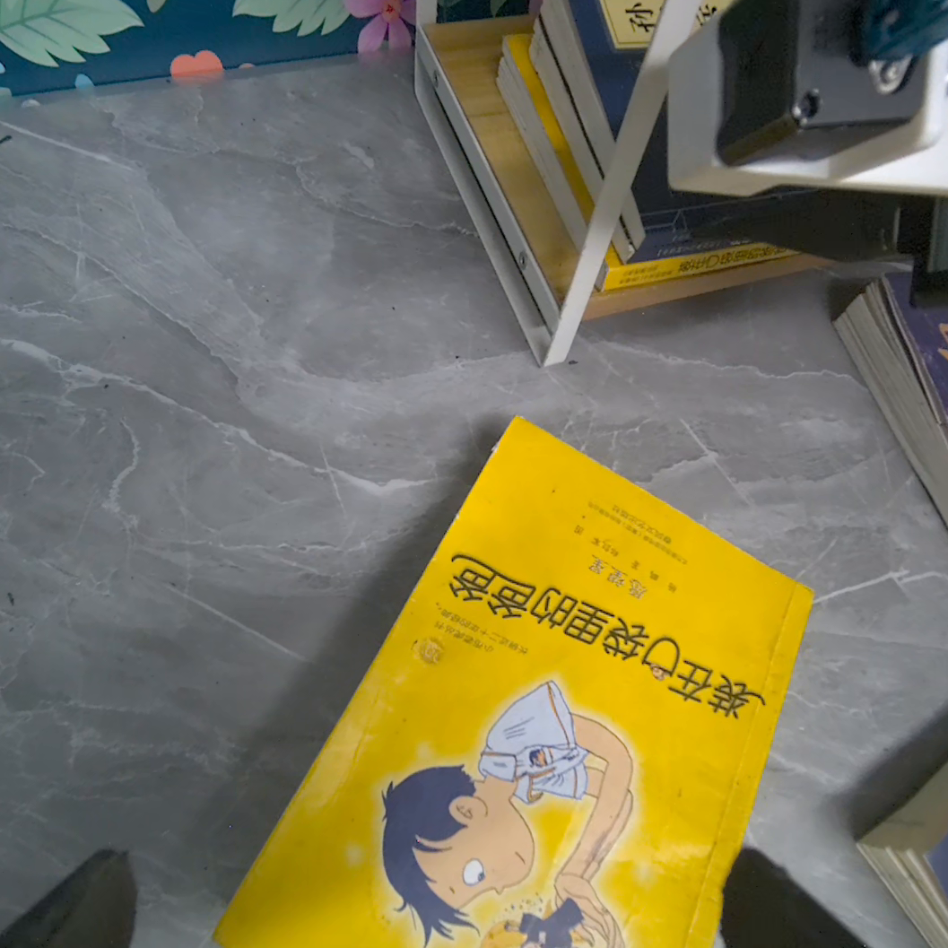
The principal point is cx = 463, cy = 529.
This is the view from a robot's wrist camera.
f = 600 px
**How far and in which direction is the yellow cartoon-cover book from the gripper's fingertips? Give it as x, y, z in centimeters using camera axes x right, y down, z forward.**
(1.7, 5.7, 10.1)

